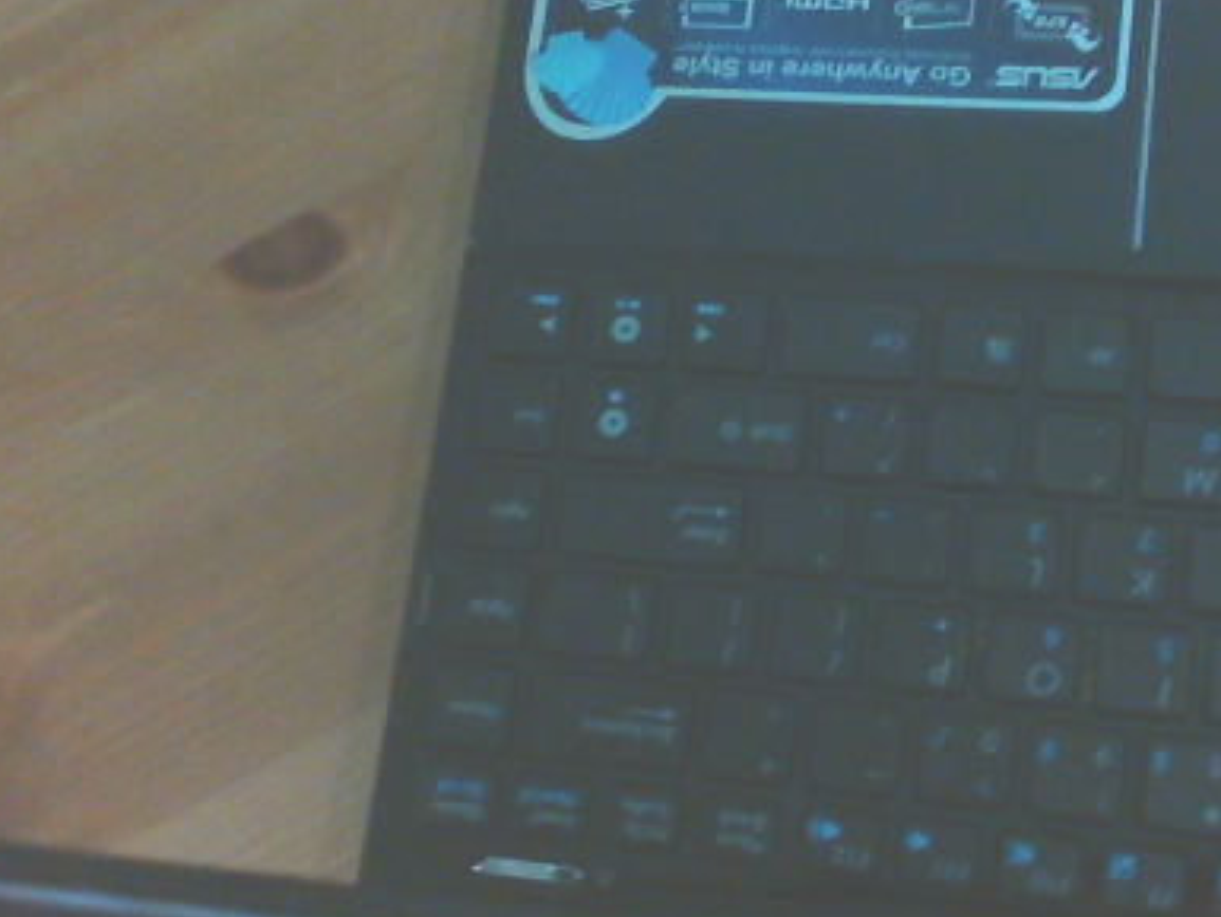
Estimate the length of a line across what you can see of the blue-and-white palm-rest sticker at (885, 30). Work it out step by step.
Real span ~ 10.8 cm
Opposite edges: (535, 23), (1128, 36)
Span in the image = sqrt((1128 - 535)**2 + (36 - 23)**2) = 593 px
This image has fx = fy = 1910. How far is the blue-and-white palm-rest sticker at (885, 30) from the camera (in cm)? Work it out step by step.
Depth = focal length * real span / span in the image = 1910 * 10.8 / 593 = 34.8 cm
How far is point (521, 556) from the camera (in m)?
0.336
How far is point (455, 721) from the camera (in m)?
0.332
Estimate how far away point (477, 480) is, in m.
0.340
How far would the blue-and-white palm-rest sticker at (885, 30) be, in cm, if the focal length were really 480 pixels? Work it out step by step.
Depth = focal length * real span / span in the image = 480 * 10.8 / 593 = 8.7 cm
